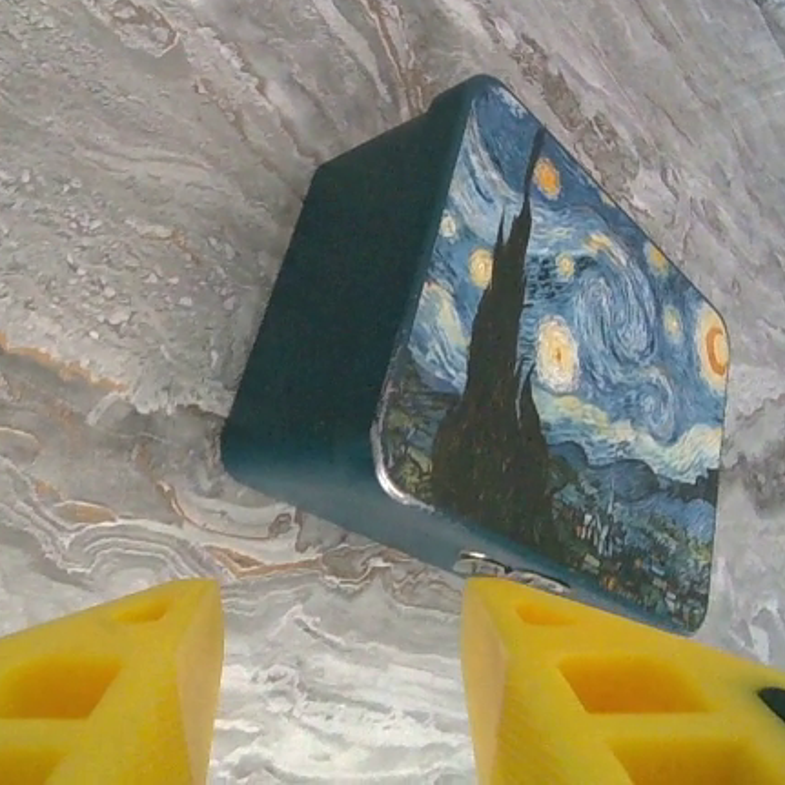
Prompt: Before grasping the painted box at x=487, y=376, should you move the gripper right? Yes or no?
Response: yes

Prompt: How deep is the painted box relative to the fingertips, in the gripper's pointing direction (millimetres)?
Response: 101 millimeters along the approach axis.

